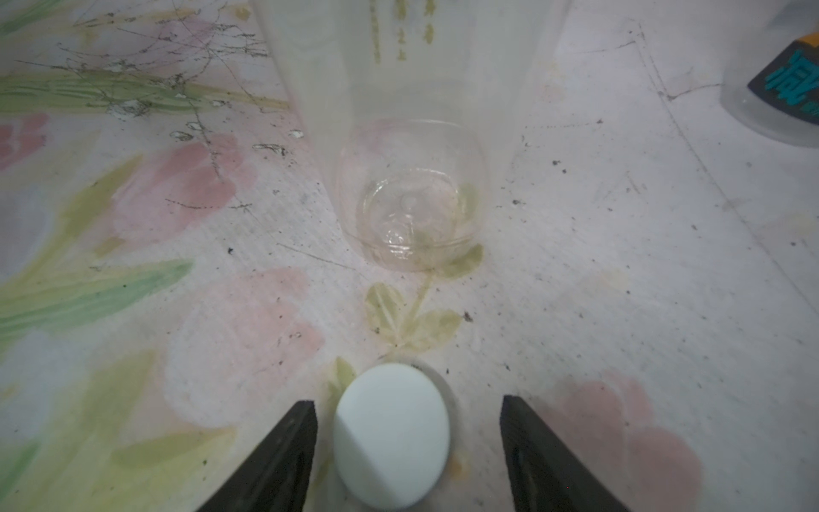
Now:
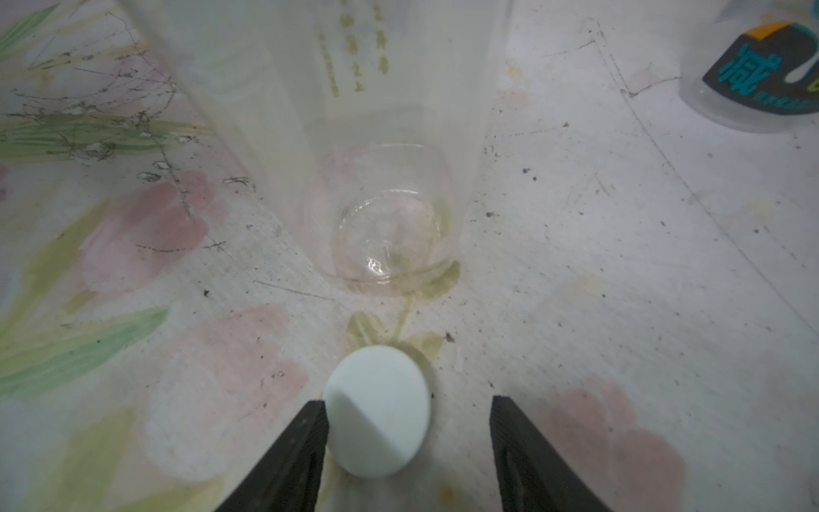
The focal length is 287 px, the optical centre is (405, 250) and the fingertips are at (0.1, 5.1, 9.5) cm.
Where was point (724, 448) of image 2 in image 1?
[745, 455]
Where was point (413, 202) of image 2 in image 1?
[440, 183]
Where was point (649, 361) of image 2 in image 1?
[671, 361]
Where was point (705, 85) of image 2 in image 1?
[749, 93]
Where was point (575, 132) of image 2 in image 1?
[608, 129]
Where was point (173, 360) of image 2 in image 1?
[194, 311]
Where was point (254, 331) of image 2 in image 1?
[274, 291]
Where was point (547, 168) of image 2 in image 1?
[578, 162]
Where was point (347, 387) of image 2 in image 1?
[363, 355]
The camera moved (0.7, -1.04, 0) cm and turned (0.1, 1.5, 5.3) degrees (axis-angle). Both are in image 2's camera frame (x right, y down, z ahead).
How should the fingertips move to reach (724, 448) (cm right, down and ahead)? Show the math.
Match in image 1: (745, 455)
Lens distortion: small
Corrected for the turn = (745, 455) rotated by (-0.1, -1.5, -5.3) degrees = (745, 418)
Disparity in y = 418 − 448 = -30 px
Pixels from centre = 418 − 250 = 168 px
Depth = (focal length × move down − pixels from centre × move ahead) / disparity = (287 × (-1.04) − 168 × 0) / (-30) = (-298.48 − 0) / (-30) = -298.48 / (-30) = 9.9 cm
Right of the camera ≈ 11.1 cm
Down from the camera ≈ 6.4 cm
From the fingertips = (right, down, depth) − fingertips = (11.1, 6.4, 9.9) − (0.1, 5.1, 9.5) = (11.0, 1.3, 0.4) cm
Between the fingers? no
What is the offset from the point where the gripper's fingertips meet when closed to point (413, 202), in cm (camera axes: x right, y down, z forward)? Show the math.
Match in image 1: (440, 183)
Lens distortion: small
Corrected for the turn = (440, 183) rotated by (-0.1, -1.5, -5.3) degrees = (426, 181)
Disparity in y = 181 − 202 = -21 px
Pixels from centre = 181 − 250 = -69 px
Depth = (focal length × move down − pixels from centre × move ahead) / disparity = (287 × (-1.04) − (-69) × 0) / (-21) = (-298.48 − 0) / (-21) = -298.48 / (-21) = 14.2 cm
Right of the camera ≈ 0.4 cm
Down from the camera ≈ -2.2 cm
From the fingertips = (right, down, depth) − fingertips = (0.4, -2.2, 14.2) − (0.1, 5.1, 9.5) = (0.3, -7.3, 4.7) cm
Between the fingers? no
